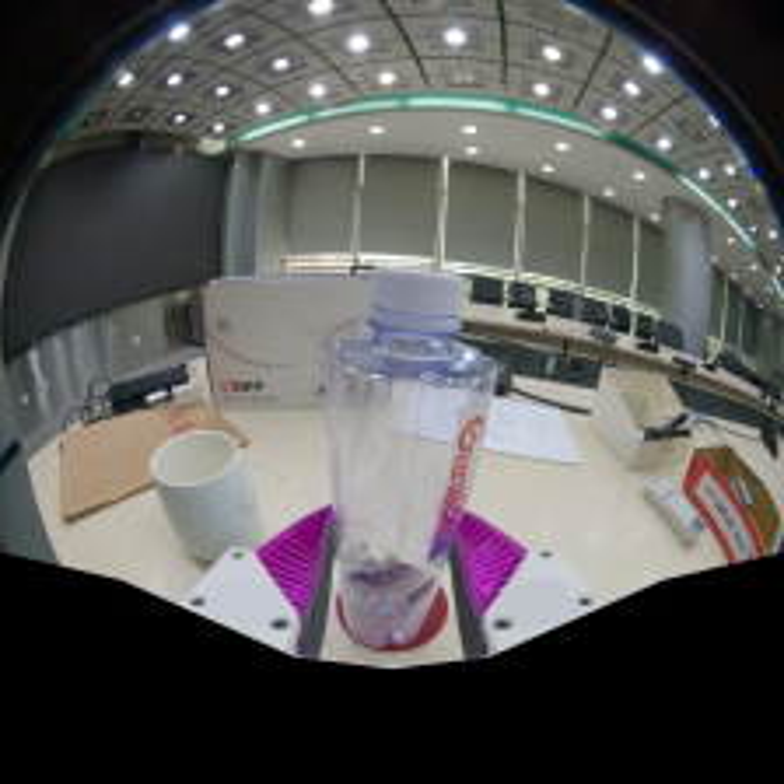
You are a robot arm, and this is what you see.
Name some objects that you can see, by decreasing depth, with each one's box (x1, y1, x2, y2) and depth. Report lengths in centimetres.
1. black office chair: [472, 276, 504, 304], 457.7 cm
2. black office chair: [508, 280, 546, 322], 452.5 cm
3. black office chair: [578, 298, 609, 329], 437.3 cm
4. black office chair: [550, 290, 578, 318], 435.5 cm
5. black office chair: [609, 304, 630, 332], 435.4 cm
6. black office chair: [634, 312, 654, 340], 434.8 cm
7. white paper sheet: [483, 399, 581, 466], 48.6 cm
8. white cardboard box: [203, 273, 371, 410], 44.7 cm
9. white open box: [592, 368, 693, 469], 44.1 cm
10. white mug: [150, 430, 259, 560], 24.0 cm
11. red round coaster: [336, 588, 448, 651], 18.9 cm

